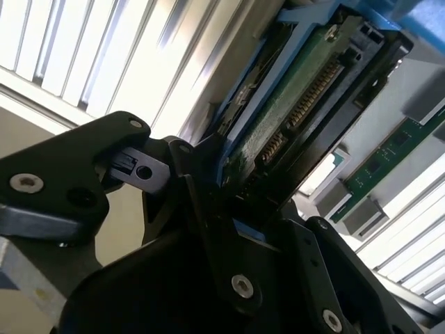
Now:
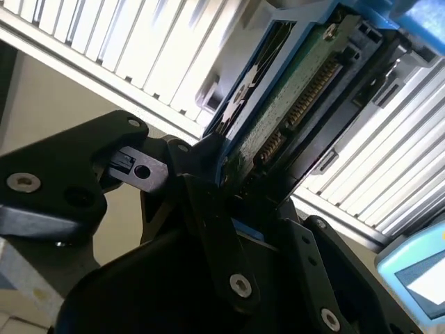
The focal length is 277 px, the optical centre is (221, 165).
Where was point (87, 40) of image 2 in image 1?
[17, 50]
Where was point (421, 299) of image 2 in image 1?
out of view
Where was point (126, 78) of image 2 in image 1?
[80, 105]
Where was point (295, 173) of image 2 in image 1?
moved
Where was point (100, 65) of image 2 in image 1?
[40, 86]
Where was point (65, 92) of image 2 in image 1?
hidden
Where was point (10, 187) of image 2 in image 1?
on the gripper
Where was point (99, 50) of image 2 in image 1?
[36, 65]
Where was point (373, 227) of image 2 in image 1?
[420, 296]
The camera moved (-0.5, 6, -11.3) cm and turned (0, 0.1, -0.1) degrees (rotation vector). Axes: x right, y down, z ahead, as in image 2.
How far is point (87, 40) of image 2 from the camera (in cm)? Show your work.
In image 1: (17, 50)
Lens distortion: small
Without the rotation = (17, 50) rotated by (0, -0.1, 0.1) degrees = (16, 49)
Disparity in x = 16 - 87 = -71 px
Pixels from centre = 16 - 221 = -205 px
Depth = (focal length * move right - pixels from centre * move ahead) / disparity = (277 * (-0.5) - (-205) * (-11.3)) / (-71) = (-138.5 - 2316.5) / (-71) = -2455 / (-71) = 34.6 cm
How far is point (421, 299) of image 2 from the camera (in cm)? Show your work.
In image 1: out of view, so can't triangulate
Depth: about 46.3 cm
